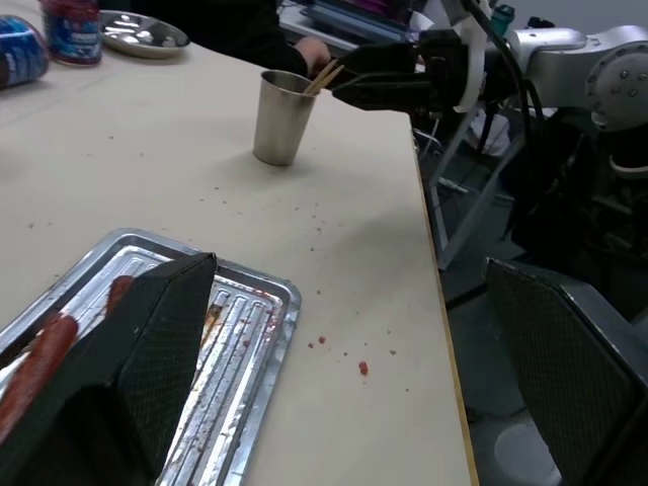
### If you traced a finger across the picture starting from its left side, would it hit the cup near (285, 105) after the sausage near (119, 280)?
yes

### Working right-to-left across the frame, which of the cup near (285, 105) and the sausage near (119, 280) gets handled last, the sausage near (119, 280) or the cup near (285, 105)?
the sausage

### First claim: the sausage near (119, 280) is closer to the camera than the cup near (285, 105). Second claim: the cup near (285, 105) is closer to the camera than the sausage near (119, 280). Which should be accepted, the first claim or the second claim?
the first claim

### If this photo were converted to a disparity image with closer points shown lighter, which would be lighter, the sausage near (119, 280) or the cup near (285, 105)?
the sausage

